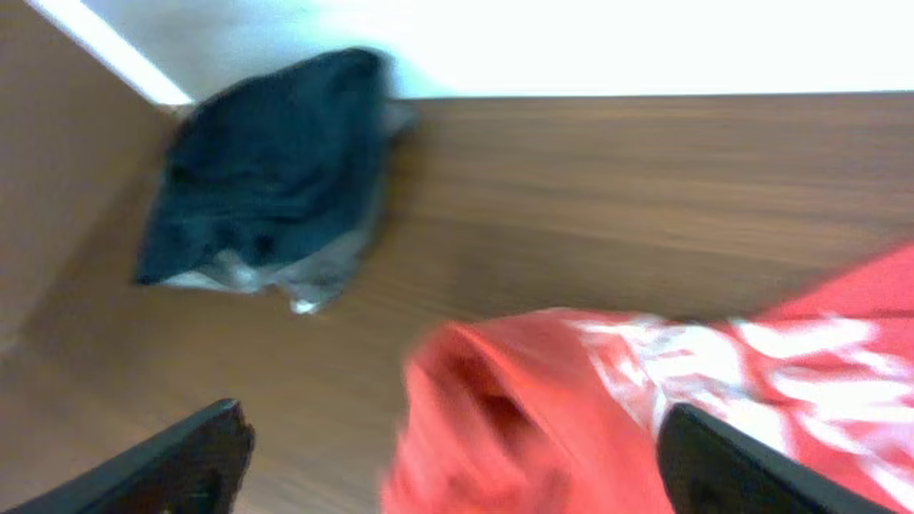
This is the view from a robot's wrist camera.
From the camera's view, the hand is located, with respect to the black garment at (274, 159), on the right.
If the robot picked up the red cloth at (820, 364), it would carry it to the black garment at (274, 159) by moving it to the left in the frame.
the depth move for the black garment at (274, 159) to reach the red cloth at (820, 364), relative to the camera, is closer
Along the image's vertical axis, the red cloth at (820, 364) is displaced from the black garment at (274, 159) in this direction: down.
